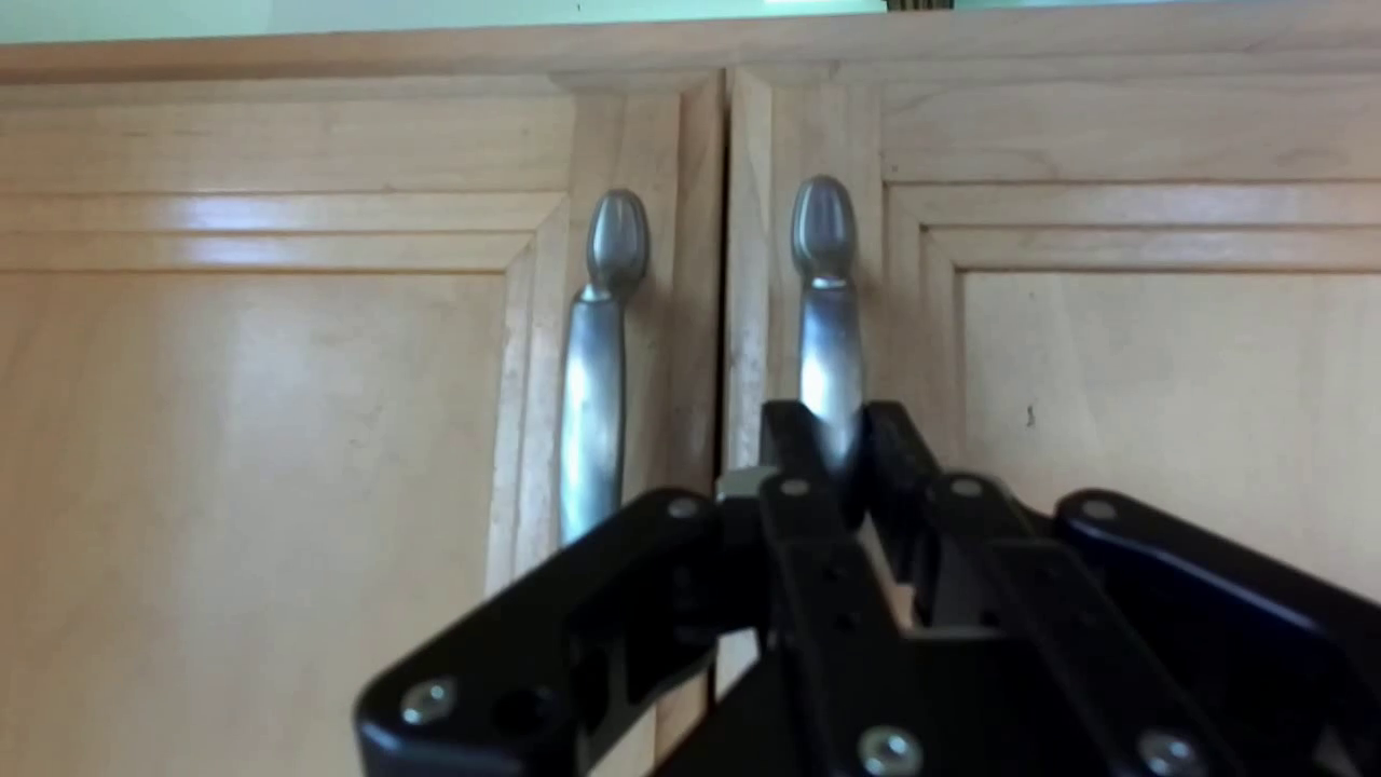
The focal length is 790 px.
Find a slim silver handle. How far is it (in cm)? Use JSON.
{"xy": [616, 249], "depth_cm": 19.2}
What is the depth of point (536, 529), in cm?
19.3
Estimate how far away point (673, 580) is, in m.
0.115
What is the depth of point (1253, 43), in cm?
20.4
